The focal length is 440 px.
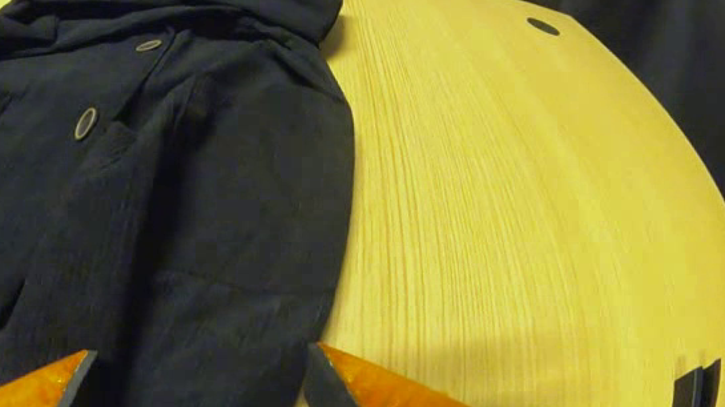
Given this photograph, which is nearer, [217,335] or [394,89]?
[217,335]

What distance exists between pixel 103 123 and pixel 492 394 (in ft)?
0.800

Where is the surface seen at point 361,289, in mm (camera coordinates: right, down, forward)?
(1, 40, 182)

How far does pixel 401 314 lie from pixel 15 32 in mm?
364

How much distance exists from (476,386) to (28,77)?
34.4 cm

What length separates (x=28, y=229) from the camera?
15.1 centimetres

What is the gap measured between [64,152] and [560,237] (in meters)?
0.280

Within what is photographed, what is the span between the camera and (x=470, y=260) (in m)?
0.208

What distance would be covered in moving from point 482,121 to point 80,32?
0.321m

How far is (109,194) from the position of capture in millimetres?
154

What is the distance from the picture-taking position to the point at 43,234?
151mm

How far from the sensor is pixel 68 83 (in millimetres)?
230

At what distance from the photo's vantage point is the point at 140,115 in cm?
22.0

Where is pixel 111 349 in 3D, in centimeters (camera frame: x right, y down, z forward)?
(-8.3, 5.9, 12.6)

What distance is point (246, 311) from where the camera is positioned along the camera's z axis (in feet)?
0.518

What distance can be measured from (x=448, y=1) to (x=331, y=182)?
451 mm

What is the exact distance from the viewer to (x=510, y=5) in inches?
23.97

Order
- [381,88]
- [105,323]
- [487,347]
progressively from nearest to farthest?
[105,323], [487,347], [381,88]

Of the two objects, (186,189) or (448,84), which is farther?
(448,84)

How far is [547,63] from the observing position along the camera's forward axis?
0.444 metres

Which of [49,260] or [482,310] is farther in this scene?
[482,310]

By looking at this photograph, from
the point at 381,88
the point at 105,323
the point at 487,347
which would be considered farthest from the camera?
the point at 381,88

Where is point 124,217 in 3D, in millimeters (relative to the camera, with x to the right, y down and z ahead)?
(-91, 6, 151)
